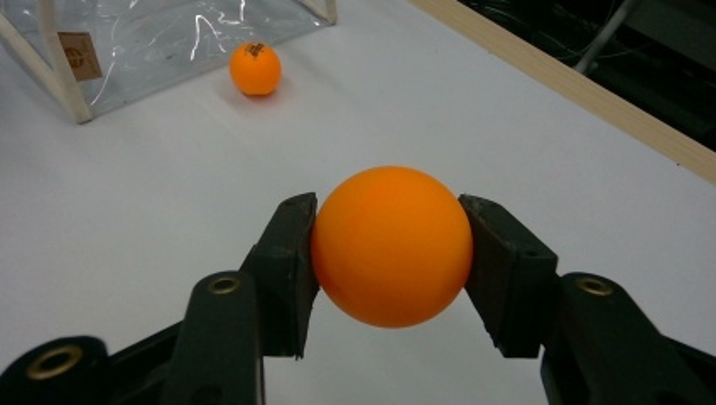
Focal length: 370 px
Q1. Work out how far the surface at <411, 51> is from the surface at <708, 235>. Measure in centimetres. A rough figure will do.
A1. 29 cm

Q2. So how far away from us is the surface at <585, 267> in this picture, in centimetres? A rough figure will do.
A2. 25 cm

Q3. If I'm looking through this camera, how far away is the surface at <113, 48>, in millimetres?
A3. 312 mm

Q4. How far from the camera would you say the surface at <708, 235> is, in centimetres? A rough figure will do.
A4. 28 cm

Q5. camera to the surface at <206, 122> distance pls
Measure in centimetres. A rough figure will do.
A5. 28 cm

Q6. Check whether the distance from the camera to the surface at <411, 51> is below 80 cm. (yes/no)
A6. Yes

